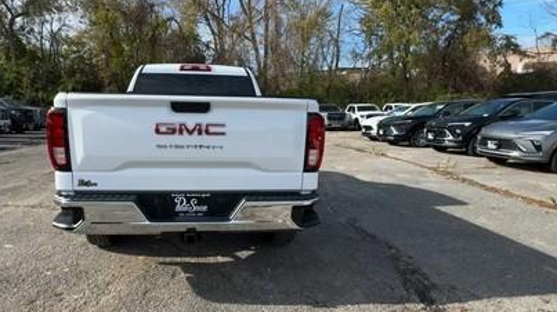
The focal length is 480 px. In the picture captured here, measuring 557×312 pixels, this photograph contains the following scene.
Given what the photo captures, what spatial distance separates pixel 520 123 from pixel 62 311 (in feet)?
35.3

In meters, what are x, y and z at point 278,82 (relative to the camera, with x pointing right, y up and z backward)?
(-0.10, 5.70, -37.35)

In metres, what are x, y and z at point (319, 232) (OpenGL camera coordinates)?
(0.47, -0.89, -5.57)

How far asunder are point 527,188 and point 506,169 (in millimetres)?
2577

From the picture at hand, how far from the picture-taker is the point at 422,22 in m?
34.9

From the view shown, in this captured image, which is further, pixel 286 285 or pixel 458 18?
pixel 458 18

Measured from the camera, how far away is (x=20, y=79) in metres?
33.0

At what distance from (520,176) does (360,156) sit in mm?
4592

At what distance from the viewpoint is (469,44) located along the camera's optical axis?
35.8 metres

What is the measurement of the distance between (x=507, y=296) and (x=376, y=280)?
3.31 feet

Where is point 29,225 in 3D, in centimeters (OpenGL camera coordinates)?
(-301, -84, -546)

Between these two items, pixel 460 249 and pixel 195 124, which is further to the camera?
pixel 460 249

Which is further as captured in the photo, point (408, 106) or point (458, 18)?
point (458, 18)

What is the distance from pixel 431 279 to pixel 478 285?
0.37 m

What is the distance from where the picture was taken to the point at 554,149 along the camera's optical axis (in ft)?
34.2

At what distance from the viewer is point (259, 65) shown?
3685 centimetres

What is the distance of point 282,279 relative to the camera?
412cm

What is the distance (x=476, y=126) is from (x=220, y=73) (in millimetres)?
9958

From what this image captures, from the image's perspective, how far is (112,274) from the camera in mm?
4075

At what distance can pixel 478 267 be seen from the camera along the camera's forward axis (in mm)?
4665

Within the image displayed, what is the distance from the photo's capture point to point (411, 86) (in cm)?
3678

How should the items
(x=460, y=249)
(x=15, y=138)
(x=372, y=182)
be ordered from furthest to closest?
(x=15, y=138) → (x=372, y=182) → (x=460, y=249)

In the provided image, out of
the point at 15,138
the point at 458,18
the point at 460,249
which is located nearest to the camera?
the point at 460,249
